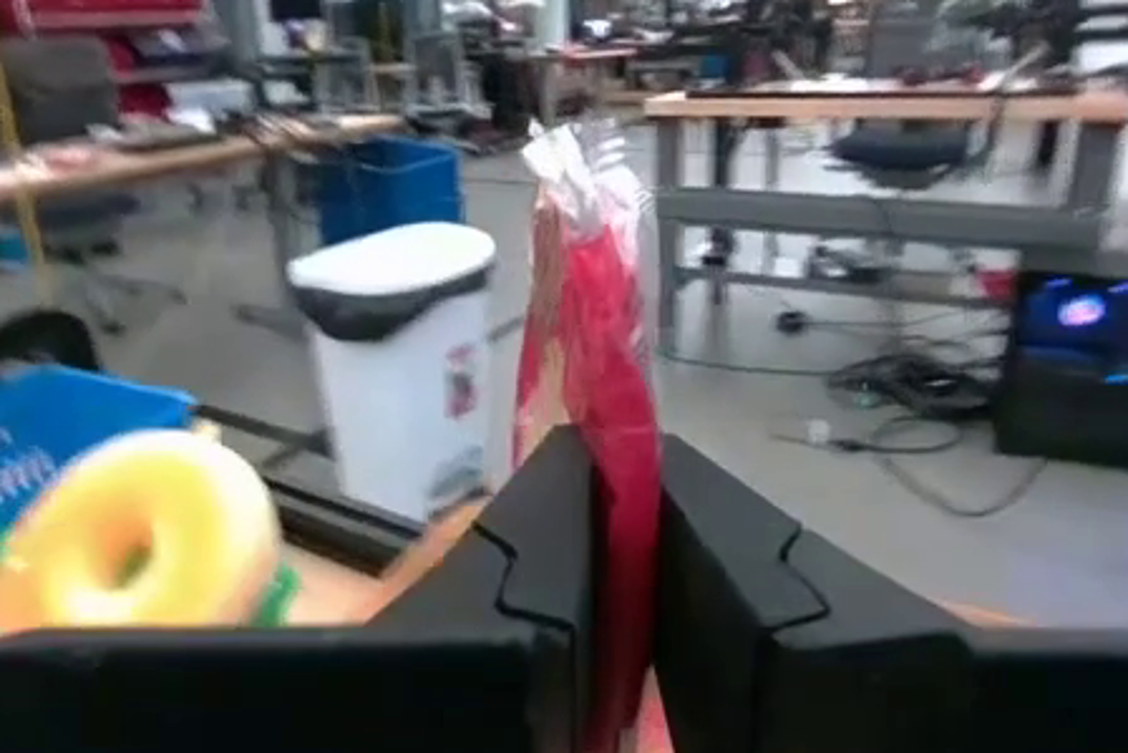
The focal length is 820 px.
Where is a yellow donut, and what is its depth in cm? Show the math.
Pixel: (139, 550)
Edge pixels: (9, 535), (279, 524)
Size in the image = sqrt((279 - 9)^2 + (535 - 524)^2) = 270 px
Real size: about 8.2 cm
Distance from the camera = focal length * real size / size in the image = 820 * 8.2 / 270 = 24.9 cm
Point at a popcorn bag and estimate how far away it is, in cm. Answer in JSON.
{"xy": [587, 389], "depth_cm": 9.1}
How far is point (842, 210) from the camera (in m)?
2.374
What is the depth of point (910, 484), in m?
1.888
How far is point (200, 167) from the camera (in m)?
2.285
